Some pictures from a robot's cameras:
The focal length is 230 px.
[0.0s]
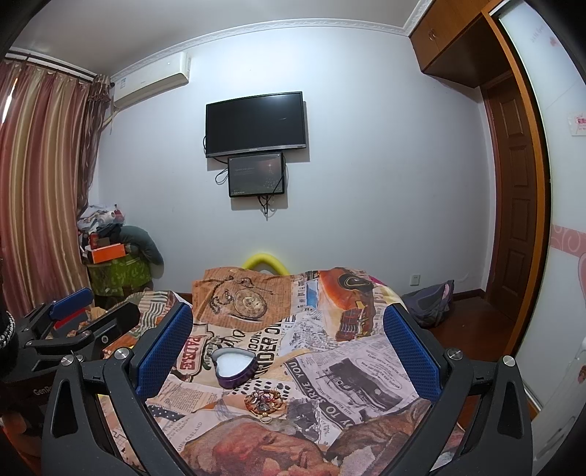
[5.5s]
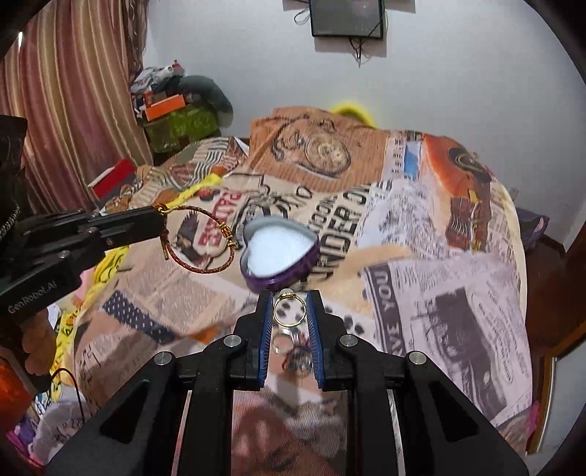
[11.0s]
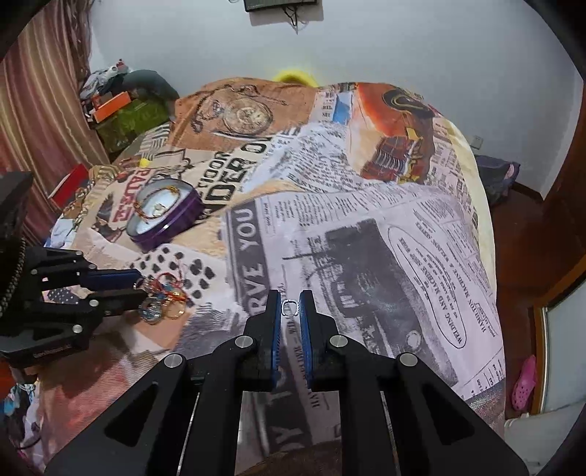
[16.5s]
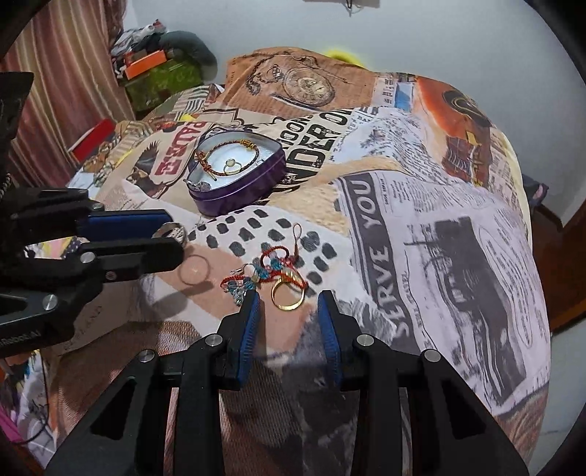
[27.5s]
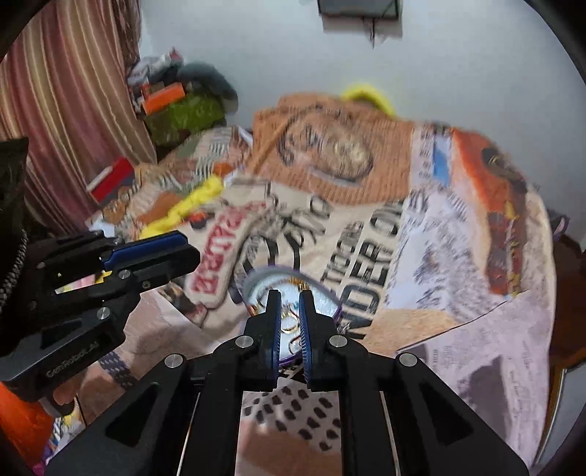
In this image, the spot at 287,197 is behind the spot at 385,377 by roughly 0.38m.
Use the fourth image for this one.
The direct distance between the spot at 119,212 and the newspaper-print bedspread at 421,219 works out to 0.22m.
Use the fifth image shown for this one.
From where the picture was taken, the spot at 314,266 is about 0.26m away.
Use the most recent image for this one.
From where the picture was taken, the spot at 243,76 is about 1.21m away.
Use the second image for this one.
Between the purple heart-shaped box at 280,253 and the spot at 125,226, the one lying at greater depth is the purple heart-shaped box at 280,253.
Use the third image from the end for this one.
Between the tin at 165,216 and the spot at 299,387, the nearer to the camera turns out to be the spot at 299,387.
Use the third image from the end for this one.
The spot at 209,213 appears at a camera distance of 0.26m.
